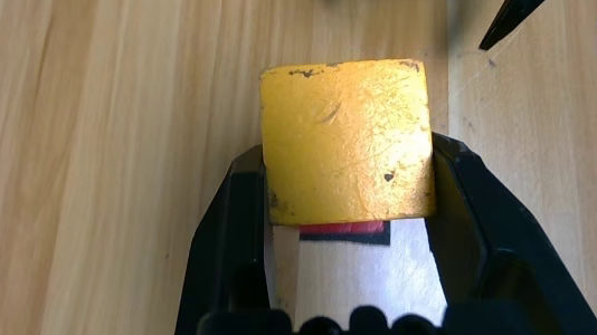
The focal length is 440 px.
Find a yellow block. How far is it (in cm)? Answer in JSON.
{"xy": [346, 125], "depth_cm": 11.5}
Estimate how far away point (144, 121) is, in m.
0.26
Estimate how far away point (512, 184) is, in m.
0.24
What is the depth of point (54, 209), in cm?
24.9
